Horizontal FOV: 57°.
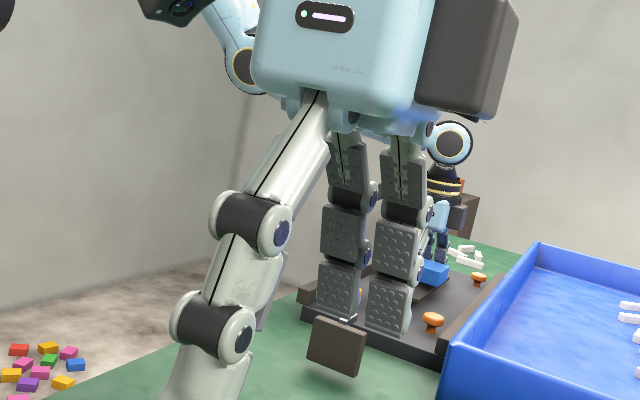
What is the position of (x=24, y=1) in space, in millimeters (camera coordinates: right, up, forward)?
(-1015, 682, 2034)

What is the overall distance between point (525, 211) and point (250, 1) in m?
2.212

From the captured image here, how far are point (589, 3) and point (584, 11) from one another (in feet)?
0.125

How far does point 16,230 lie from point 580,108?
7.923 ft

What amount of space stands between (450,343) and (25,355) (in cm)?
181.2

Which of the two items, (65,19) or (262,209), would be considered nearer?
(262,209)

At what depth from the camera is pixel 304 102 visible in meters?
0.183

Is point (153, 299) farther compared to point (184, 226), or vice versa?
point (184, 226)

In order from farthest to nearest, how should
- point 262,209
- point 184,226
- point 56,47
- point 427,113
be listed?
point 184,226 → point 56,47 → point 427,113 → point 262,209

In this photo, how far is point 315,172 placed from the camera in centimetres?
17.4

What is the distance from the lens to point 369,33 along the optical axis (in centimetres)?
16.8

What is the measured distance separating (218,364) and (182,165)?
9.706ft

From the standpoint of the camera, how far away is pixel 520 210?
279.6 centimetres

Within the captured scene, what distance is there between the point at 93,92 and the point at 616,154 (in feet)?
7.372

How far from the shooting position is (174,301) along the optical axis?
9.011 feet

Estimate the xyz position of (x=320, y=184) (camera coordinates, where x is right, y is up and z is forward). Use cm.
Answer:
(0.3, 8.5, 323.8)

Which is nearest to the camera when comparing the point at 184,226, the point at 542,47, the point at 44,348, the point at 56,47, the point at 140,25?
the point at 44,348

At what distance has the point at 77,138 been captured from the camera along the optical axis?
238.6 centimetres

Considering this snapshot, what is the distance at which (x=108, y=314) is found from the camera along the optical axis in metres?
2.458

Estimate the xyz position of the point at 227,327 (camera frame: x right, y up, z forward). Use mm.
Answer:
(-24, -33, 152)

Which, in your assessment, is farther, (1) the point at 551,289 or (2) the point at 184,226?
(2) the point at 184,226

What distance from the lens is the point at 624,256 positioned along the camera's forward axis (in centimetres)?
261.9

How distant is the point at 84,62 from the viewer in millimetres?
2322
